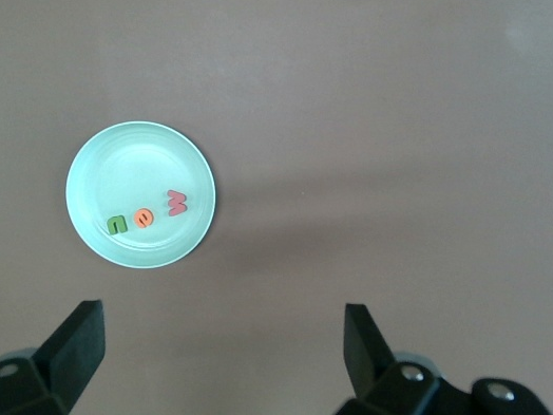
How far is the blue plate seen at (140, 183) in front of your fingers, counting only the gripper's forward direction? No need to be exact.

Approximately 16 inches

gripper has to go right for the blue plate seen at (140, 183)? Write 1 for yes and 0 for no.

0

